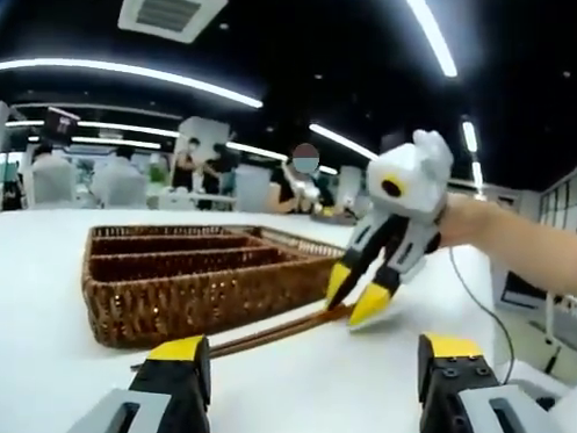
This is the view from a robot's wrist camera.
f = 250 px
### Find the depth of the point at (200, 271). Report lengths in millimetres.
Roughly 269 millimetres.

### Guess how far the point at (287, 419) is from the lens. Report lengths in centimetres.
Roughly 10.4 centimetres.

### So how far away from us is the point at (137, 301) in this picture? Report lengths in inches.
Roughly 5.7 inches.

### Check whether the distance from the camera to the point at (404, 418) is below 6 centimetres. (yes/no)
No.

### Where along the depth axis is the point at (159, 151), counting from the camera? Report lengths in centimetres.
Roughly 378.8 centimetres.

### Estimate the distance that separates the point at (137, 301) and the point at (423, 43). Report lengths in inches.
Roughly 106.8 inches.

